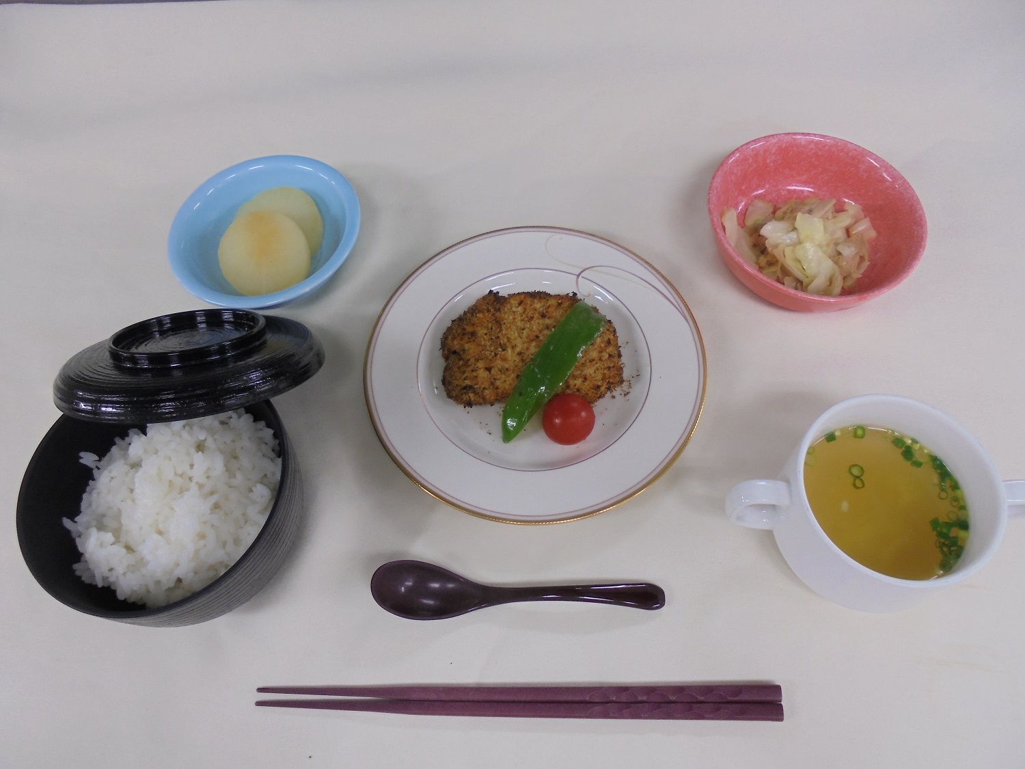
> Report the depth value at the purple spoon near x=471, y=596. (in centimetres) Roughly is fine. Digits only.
31
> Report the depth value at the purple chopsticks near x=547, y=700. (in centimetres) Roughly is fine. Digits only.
29
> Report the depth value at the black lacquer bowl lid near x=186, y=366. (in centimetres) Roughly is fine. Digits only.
27
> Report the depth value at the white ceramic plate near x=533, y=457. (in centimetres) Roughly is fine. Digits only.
35
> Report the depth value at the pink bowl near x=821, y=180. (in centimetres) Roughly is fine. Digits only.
39
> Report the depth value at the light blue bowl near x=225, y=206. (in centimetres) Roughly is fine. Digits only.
41
